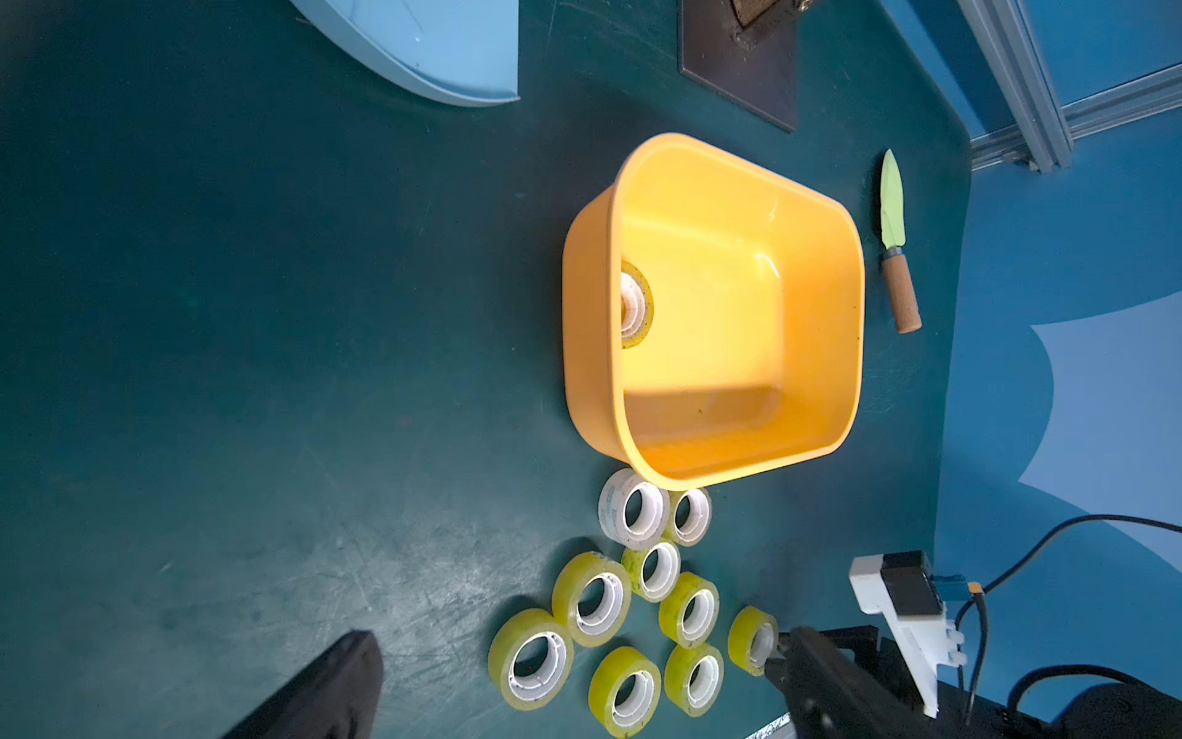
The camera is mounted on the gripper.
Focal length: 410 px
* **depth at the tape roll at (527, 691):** 0.223 m
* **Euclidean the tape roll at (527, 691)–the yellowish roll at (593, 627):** 0.048 m
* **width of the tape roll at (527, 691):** 0.047 m
